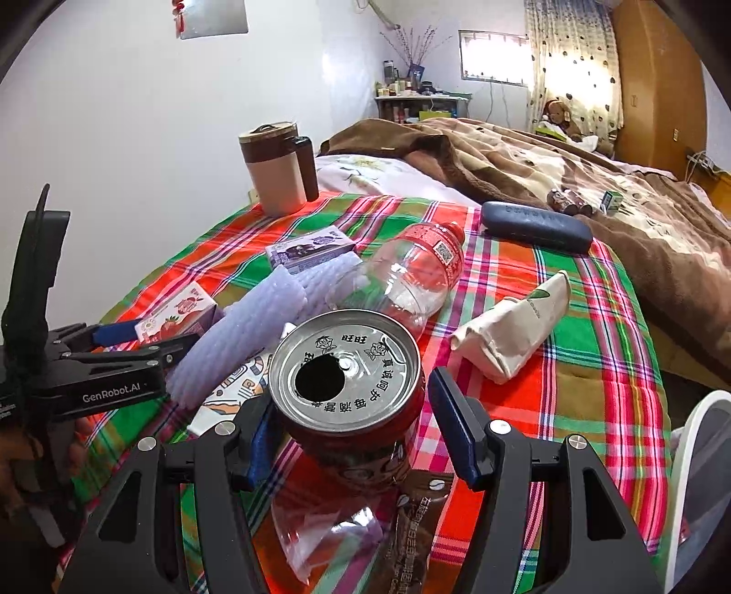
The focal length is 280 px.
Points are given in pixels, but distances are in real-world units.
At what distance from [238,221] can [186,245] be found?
0.851 m

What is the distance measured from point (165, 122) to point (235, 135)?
368 millimetres

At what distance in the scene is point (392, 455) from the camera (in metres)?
0.086

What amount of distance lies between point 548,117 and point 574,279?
239.3 cm

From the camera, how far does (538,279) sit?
22.0 centimetres

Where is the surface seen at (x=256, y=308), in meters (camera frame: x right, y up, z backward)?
(-0.059, -0.003, -0.156)

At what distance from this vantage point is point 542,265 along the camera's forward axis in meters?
0.235

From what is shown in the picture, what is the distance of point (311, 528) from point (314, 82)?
6.160 feet

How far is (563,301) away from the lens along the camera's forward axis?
148 mm

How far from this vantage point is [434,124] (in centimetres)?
118.8

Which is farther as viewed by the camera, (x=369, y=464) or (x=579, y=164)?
(x=579, y=164)

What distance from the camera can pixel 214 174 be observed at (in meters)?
1.035

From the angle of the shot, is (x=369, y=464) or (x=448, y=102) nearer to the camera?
(x=369, y=464)

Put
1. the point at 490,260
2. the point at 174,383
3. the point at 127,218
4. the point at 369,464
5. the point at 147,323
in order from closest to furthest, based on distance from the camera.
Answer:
the point at 369,464 < the point at 174,383 < the point at 147,323 < the point at 490,260 < the point at 127,218

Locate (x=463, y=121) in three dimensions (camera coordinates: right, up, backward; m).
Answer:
(0.619, 1.076, -1.327)

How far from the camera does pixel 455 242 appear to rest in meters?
0.194

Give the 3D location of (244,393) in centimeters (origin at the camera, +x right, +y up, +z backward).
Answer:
(-5.9, -4.7, -13.3)

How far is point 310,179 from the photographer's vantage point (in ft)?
1.123

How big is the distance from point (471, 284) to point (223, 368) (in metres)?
0.199

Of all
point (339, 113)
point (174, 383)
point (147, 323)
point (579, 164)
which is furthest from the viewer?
point (339, 113)

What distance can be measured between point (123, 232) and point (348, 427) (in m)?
1.155

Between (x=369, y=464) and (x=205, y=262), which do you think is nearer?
(x=369, y=464)

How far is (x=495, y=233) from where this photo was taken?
28.0 cm
